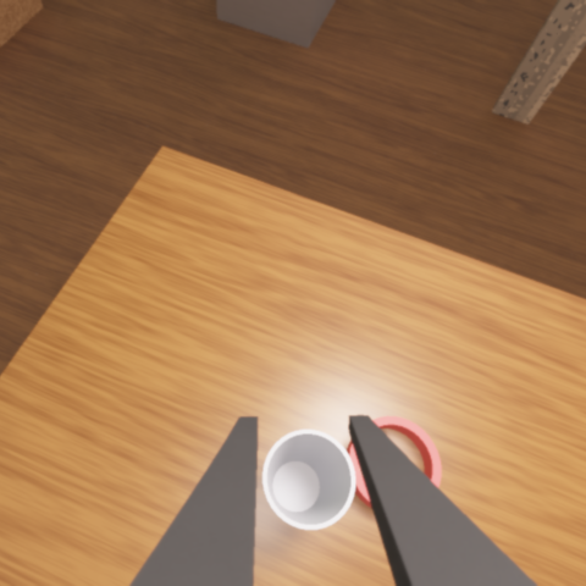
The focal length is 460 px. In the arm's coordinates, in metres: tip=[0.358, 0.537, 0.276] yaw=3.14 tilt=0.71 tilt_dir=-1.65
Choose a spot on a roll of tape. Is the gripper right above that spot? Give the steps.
Roll of tape: pixel (418, 441)
Spot straight below the gripper: (258, 493)
Offset right in the image ~ 0.168 m
Offset up in the image ~ 0.047 m
Image right, in the arm's axes = (cos(yaw), sin(yaw)) = (cos(3.14), sin(3.14)) = (-1.000, 0.002)
Image up, in the arm's axes = (-sin(yaw), cos(yaw)) = (-0.002, -1.000)
Move = offset right * image right + offset up * image up = 0.168 * (-1.000, 0.002) + 0.047 * (-0.002, -1.000) = (-0.168, -0.047) m
Goal = tip + move = (0.358, 0.537) + (-0.168, -0.047) = (0.190, 0.490) m
Distance to move = sqrt((-0.168)**2 + (-0.047)**2) = 0.174 m
Lined up (within 0.02 m)? 0.174 >= 0.02, so no
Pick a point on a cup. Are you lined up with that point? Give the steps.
Cup: pixel (309, 479)
Spot straight below the gripper: (258, 493)
Offset right in the image ~ 0.052 m
Offset up in the image ~ 0.013 m
Image right, in the arm's axes = (cos(yaw), sin(yaw)) = (cos(3.14), sin(3.14)) = (-1.000, 0.002)
Image up, in the arm's axes = (-sin(yaw), cos(yaw)) = (-0.002, -1.000)
Move = offset right * image right + offset up * image up = 0.052 * (-1.000, 0.002) + 0.013 * (-0.002, -1.000) = (-0.052, -0.013) m
Goal = tip + move = (0.358, 0.537) + (-0.052, -0.013) = (0.306, 0.524) m
Distance to move = sqrt((-0.052)**2 + (-0.013)**2) = 0.054 m
Lined up (within 0.02 m)? 0.054 >= 0.02, so no
